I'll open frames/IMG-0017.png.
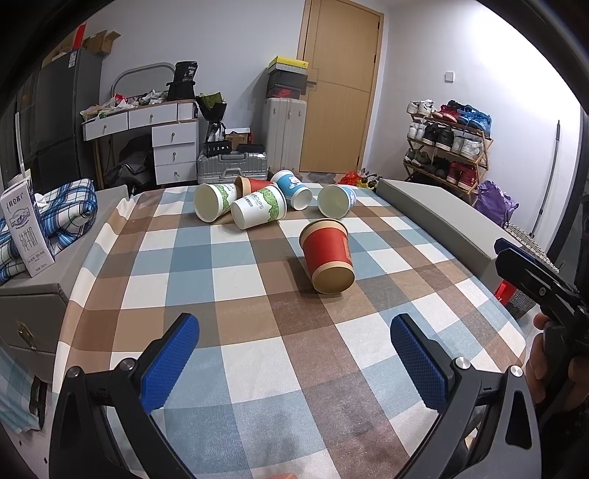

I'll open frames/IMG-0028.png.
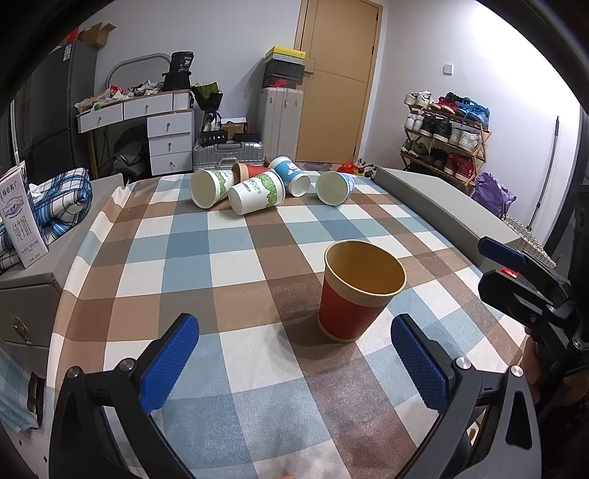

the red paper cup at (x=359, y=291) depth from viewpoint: 155 mm
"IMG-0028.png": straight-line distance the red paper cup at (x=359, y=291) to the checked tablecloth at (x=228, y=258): 192 mm
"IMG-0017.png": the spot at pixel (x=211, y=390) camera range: 165 mm
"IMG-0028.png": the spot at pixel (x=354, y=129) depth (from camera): 2166 mm
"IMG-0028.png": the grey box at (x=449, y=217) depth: 427 mm
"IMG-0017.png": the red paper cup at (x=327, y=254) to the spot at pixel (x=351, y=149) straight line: 2370 mm
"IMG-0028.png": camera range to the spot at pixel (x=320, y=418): 147 mm
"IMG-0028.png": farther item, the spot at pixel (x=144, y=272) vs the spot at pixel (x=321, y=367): the spot at pixel (x=144, y=272)
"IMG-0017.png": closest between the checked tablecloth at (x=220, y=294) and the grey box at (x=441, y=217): the checked tablecloth
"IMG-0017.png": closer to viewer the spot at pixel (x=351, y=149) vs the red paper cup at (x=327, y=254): the red paper cup at (x=327, y=254)
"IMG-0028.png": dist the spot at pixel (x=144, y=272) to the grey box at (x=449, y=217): 586 mm
